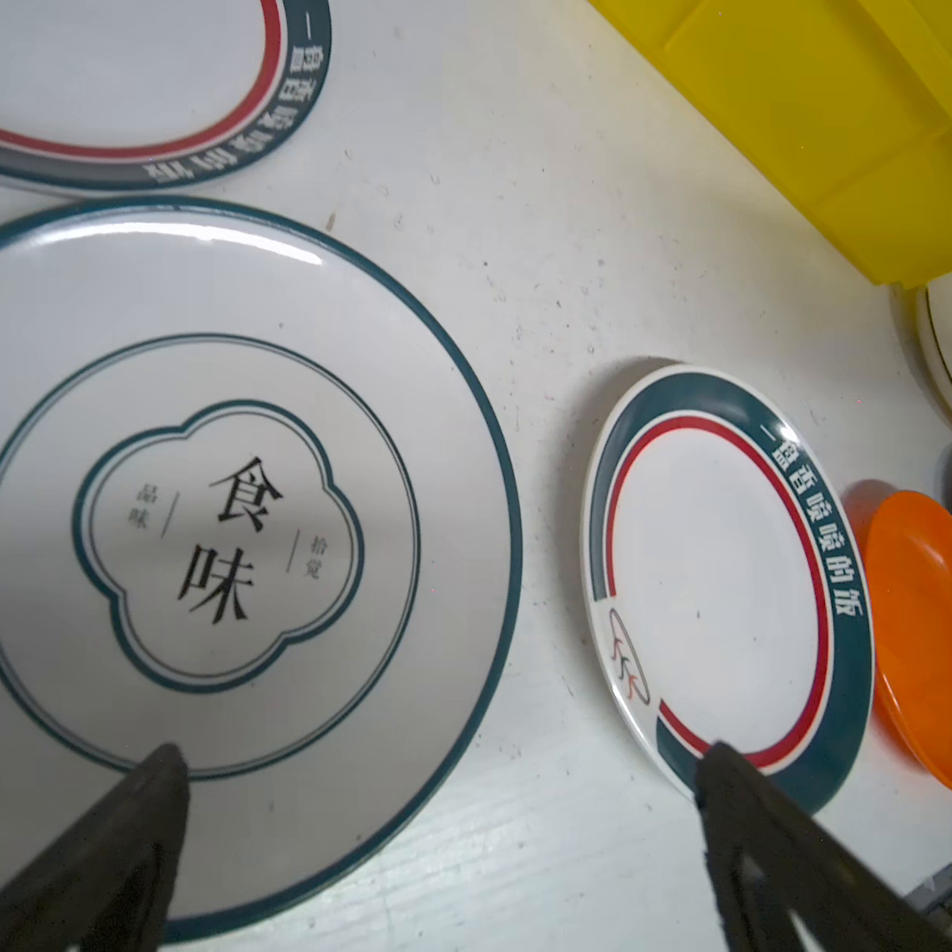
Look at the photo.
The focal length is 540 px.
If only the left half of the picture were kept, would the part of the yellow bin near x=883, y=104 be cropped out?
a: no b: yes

b

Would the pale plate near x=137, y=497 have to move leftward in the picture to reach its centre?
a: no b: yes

a

